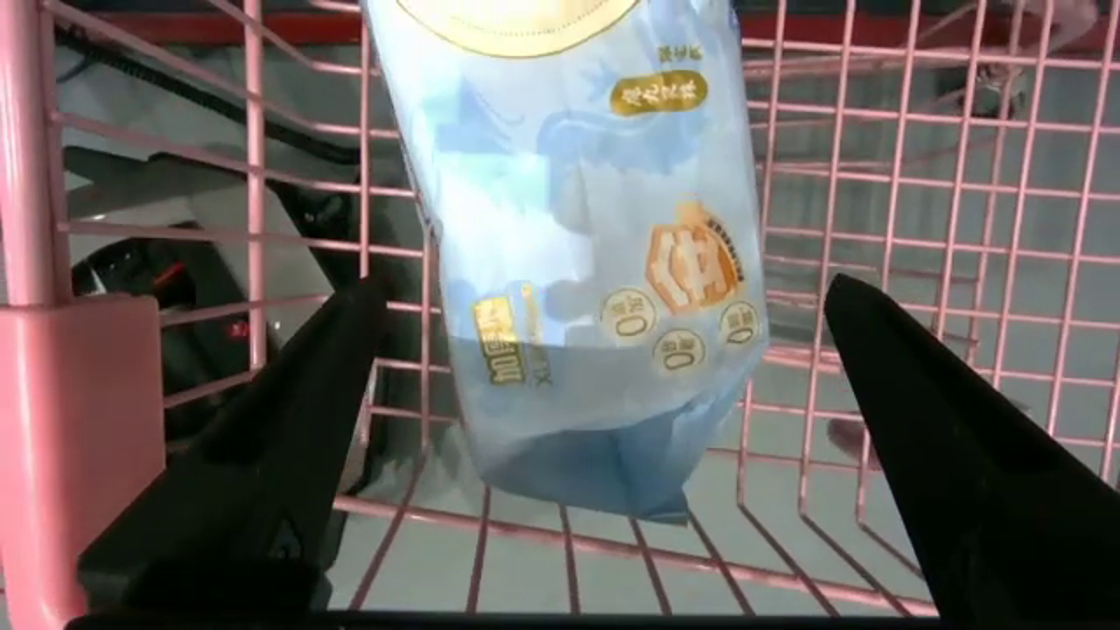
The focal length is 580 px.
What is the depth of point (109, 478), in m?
0.13
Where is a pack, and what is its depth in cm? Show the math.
Location: (595, 263)
Opposite edges: (440, 271), (760, 237)
Size in the image = √((760 - 440)² + (271 - 237)²) = 322 px
Actual size ≈ 6.9 cm
Distance from the camera = focal length × actual size / size in the image = 580 × 6.9 / 322 = 12.4 cm
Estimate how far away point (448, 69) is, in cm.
11.4
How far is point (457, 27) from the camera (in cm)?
11.3
